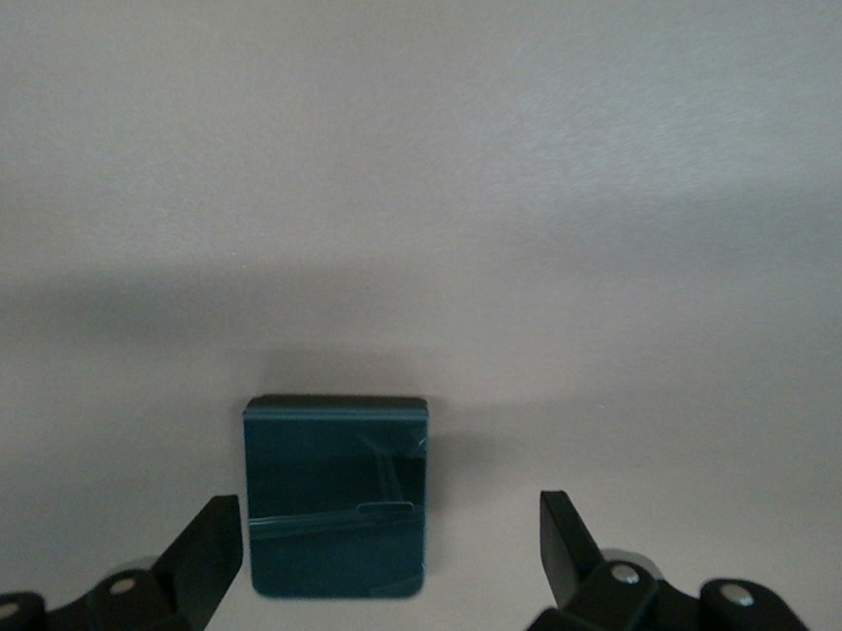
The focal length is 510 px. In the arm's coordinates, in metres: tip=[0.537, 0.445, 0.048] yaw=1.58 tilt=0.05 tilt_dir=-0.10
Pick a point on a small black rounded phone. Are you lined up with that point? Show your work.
Small black rounded phone: pixel (336, 497)
Going straight down, the gripper lands at: (395, 462)
Offset right in the picture: about -0.023 m
Offset up in the picture: about -0.014 m
Picture right, in the arm's axes = (cos(yaw), sin(yaw)) = (cos(1.58), sin(1.58)) = (-0.009, 1.000)
Picture up, in the arm's axes = (-sin(yaw), cos(yaw)) = (-1.000, -0.009)
Move = offset right * picture right + offset up * picture up = -0.023 * (-0.009, 1.000) + (-0.014) * (-1.000, -0.009) = (0.014, -0.023) m
New position = tip + move = (0.537, 0.445) + (0.014, -0.023) = (0.551, 0.422) m
Length of the move = sqrt(0.014^2 + (-0.023)^2) = 0.027 m
Lined up (within 0.02 m)? 0.027 >= 0.02, so no
